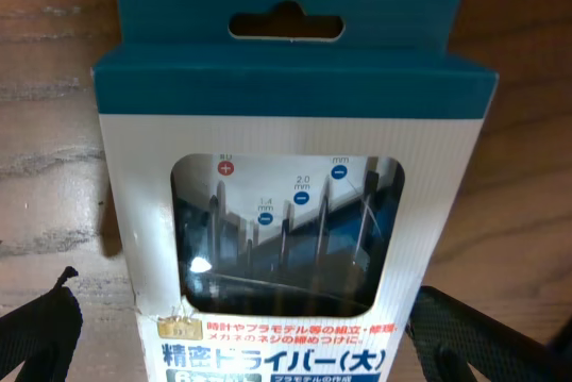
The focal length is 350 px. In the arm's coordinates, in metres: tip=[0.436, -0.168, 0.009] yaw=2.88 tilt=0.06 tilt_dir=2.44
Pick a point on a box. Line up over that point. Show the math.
Box: pixel (290, 142)
Where the gripper would land: (240, 315)
Error right in the picture ≈ 0.009 m
Error up in the picture ≈ 0.051 m
Picture right, in the arm's axes = (cos(yaw), sin(yaw)) = (cos(2.88), sin(2.88)) = (-0.966, 0.259)
Picture up, in the arm's axes = (-sin(yaw), cos(yaw)) = (-0.259, -0.966)
Move = error right × picture right + error up × picture up = 0.009 × (-0.966, 0.259) + 0.051 × (-0.259, -0.966) = (-0.022, -0.047) m
Goal = tip + move = (0.436, -0.168) + (-0.022, -0.047) = (0.414, -0.215) m
Distance to move = √((-0.022)² + (-0.047)²) = 0.052 m
Lined up before the move (within 0.02 m)? 0.052 ≥ 0.02, so no
